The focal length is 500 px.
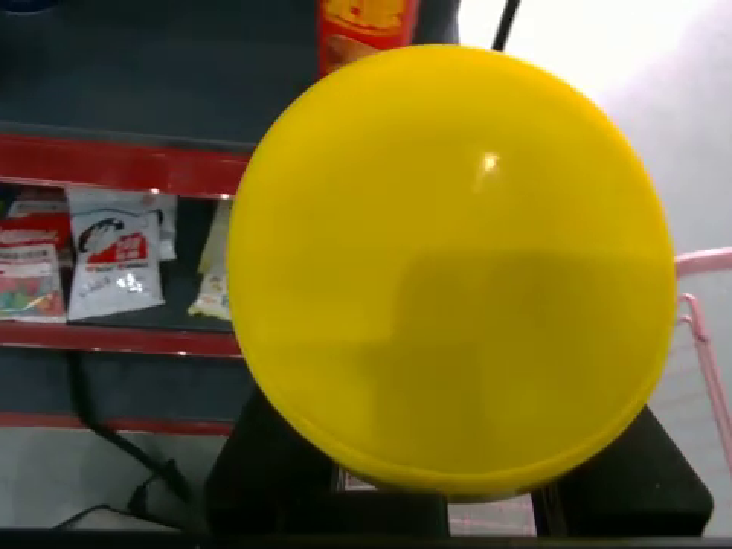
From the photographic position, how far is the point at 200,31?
1.581 feet

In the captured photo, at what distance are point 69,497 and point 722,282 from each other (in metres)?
1.848

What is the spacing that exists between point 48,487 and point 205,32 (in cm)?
107.1

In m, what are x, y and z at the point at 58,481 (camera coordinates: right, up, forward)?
(-0.663, -0.447, 1.113)

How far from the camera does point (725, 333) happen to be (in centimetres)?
145.7

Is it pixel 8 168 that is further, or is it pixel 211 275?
pixel 211 275

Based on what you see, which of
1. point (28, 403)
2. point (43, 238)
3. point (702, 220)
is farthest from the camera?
point (702, 220)

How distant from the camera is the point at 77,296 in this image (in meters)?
0.763

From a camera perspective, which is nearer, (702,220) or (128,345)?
(128,345)

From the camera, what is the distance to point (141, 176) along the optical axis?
0.419 meters

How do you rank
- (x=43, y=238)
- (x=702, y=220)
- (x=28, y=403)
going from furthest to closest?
(x=702, y=220), (x=28, y=403), (x=43, y=238)

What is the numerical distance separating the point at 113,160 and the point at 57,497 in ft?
3.299

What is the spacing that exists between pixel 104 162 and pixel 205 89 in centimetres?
10.4

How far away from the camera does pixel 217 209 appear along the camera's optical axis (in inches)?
33.51

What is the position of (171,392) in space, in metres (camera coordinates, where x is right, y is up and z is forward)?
(-0.422, -0.259, 1.115)

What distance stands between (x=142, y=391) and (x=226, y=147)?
87.4 centimetres

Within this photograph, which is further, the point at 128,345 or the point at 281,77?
the point at 128,345

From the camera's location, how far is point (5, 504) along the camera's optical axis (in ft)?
3.596

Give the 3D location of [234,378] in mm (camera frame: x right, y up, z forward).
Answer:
(-290, -232, 1126)

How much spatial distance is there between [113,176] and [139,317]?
1.323ft

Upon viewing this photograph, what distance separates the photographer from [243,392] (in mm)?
1119

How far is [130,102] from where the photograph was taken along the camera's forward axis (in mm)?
427

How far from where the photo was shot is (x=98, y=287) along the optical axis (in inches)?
30.03
